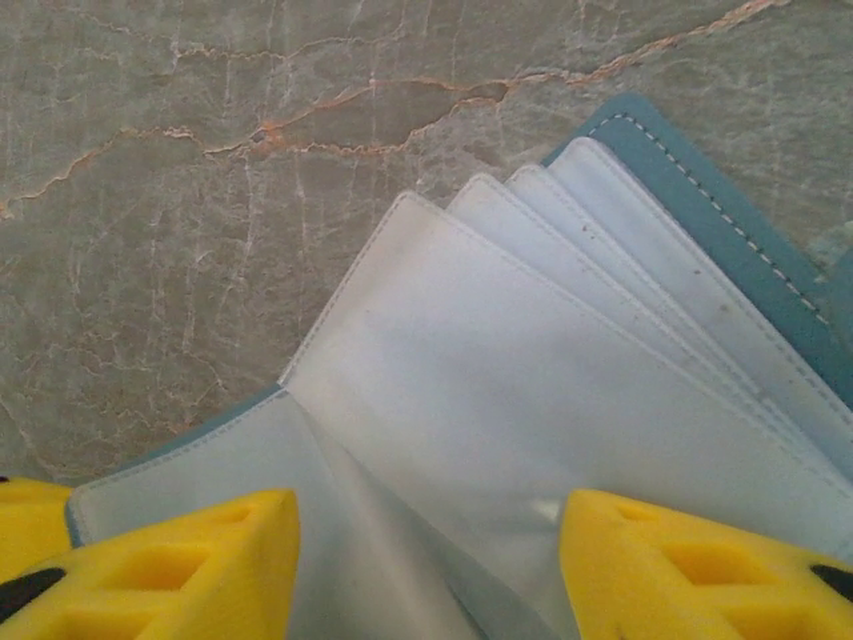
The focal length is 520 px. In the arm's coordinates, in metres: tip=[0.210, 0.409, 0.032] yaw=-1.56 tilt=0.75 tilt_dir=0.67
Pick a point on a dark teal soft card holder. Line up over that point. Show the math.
Dark teal soft card holder: at (807, 303)
Spot straight below the gripper: (467, 496)
Error right in the image ≈ 0.059 m
Error up in the image ≈ 0.035 m
Image right, in the arm's axes = (cos(yaw), sin(yaw)) = (cos(-1.56), sin(-1.56)) = (0.011, -1.000)
Image up, in the arm's axes = (-sin(yaw), cos(yaw)) = (1.000, 0.011)
Move = error right · image right + error up · image up = 0.059 · (0.011, -1.000) + 0.035 · (1.000, 0.011) = (0.036, -0.059) m
Goal = tip + move = (0.210, 0.409) + (0.036, -0.059) = (0.246, 0.350) m
Length of the move = √(0.036² + (-0.059)²) = 0.069 m
Lined up before the move (within 0.02 m)? 0.069 ≥ 0.02, so no
